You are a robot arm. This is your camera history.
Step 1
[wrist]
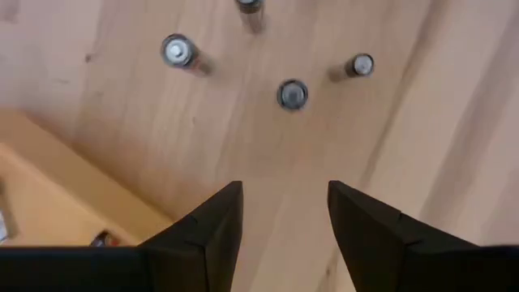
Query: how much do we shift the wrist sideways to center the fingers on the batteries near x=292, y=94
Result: 4 mm right
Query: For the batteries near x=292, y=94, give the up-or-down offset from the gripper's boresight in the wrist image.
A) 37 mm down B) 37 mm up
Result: B
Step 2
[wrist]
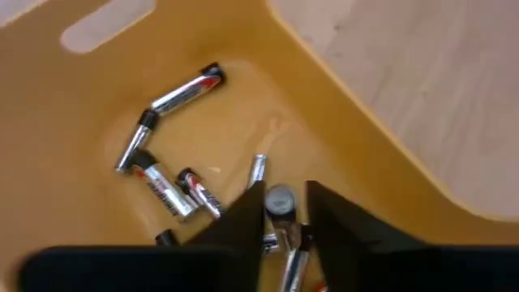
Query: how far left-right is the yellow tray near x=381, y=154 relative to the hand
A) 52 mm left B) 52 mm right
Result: B
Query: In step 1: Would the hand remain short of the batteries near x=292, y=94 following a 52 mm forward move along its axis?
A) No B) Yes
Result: A
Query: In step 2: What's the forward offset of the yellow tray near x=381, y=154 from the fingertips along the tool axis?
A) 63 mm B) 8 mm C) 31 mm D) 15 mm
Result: C
